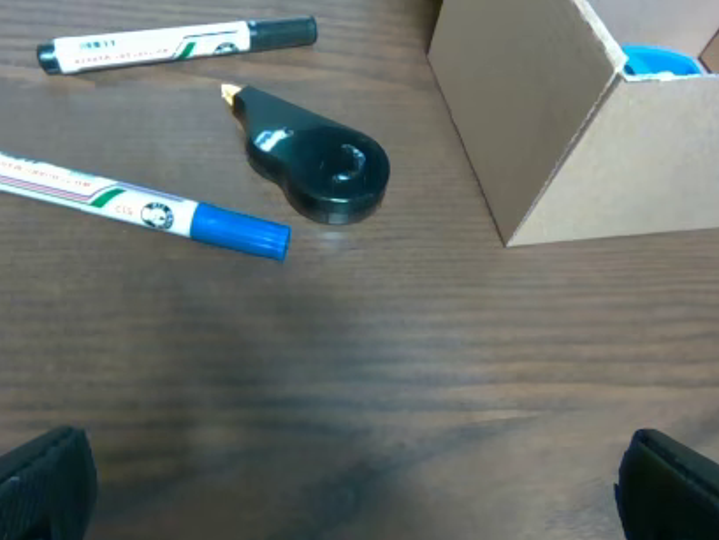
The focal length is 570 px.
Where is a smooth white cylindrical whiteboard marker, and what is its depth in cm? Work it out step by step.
Pixel: (72, 55)
Opposite edges: (37, 58), (317, 32)
Size in the image = √((317 - 37)² + (58 - 32)²) = 281 px
Physical size ≈ 14.0 cm
Depth = focal length · physical size / size in the image = 570 · 14.0 / 281 = 28.4 cm
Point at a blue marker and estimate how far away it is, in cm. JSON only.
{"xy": [99, 196], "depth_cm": 22.6}
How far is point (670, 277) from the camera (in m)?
0.264
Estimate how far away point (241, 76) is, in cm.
29.7
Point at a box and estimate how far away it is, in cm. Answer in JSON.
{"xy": [612, 152], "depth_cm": 21.0}
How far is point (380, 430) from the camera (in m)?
0.206
